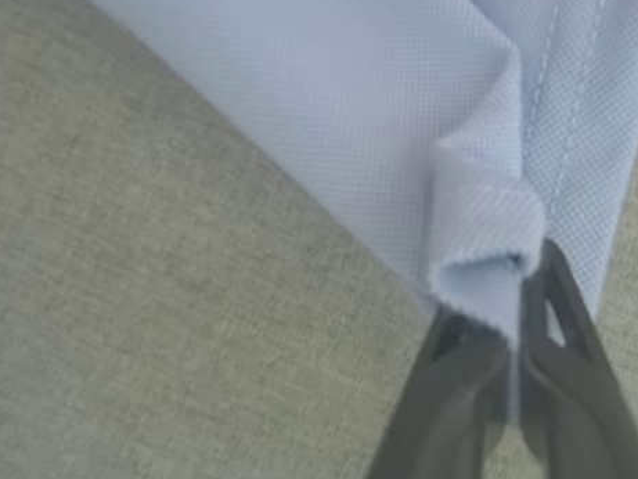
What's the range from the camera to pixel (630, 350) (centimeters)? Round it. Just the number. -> 15
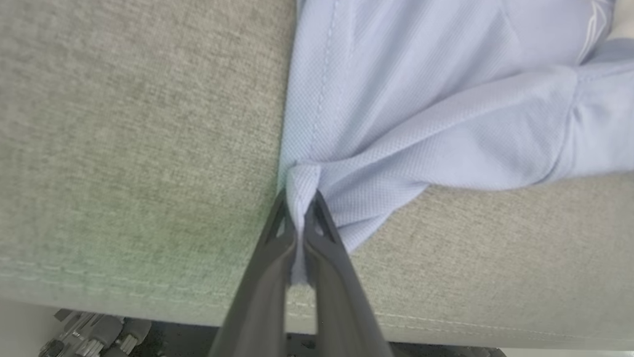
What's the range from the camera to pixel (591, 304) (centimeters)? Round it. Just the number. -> 21
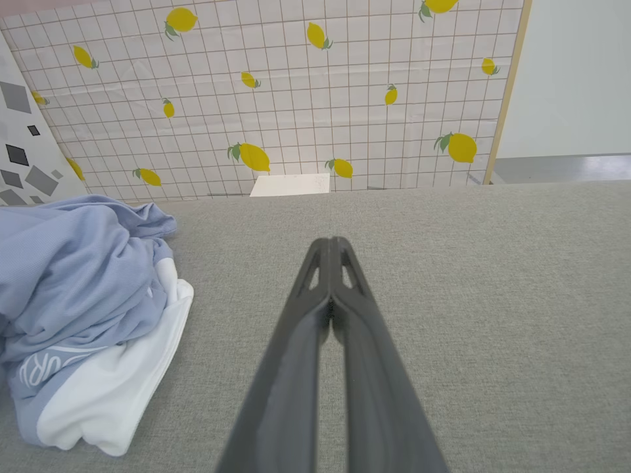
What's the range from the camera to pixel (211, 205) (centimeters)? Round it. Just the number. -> 44
